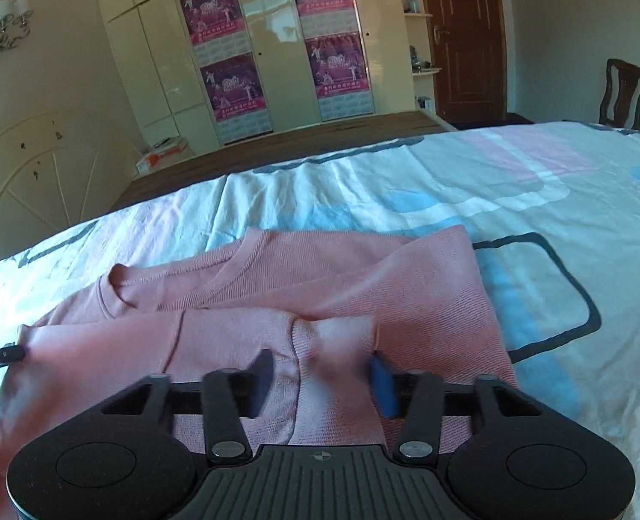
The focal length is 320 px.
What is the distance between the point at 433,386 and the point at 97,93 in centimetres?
235.4

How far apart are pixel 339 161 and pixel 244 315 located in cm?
26.1

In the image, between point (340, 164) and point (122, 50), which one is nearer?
point (340, 164)

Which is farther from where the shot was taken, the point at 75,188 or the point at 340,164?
the point at 75,188

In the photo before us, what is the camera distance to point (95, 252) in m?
0.378

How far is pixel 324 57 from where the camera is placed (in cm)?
191.7

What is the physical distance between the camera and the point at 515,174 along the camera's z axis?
0.305 meters

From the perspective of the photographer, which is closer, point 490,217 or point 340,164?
point 490,217

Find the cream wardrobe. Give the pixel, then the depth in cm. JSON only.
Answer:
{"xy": [151, 70], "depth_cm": 179.5}

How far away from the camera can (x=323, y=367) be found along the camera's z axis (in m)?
0.168

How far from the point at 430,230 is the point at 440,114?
9.498ft

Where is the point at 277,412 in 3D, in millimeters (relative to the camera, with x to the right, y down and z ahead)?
(-23, 81, 156)

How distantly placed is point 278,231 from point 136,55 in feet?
7.959

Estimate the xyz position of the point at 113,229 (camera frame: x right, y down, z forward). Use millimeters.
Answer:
(-321, -53, 420)

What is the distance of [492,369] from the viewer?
0.149 meters

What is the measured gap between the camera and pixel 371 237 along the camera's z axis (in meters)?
0.262

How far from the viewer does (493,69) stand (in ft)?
7.790

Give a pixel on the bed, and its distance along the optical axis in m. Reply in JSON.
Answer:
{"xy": [536, 190], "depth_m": 0.275}

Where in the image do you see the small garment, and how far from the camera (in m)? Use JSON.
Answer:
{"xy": [331, 280], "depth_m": 0.234}

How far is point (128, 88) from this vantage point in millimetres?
1835
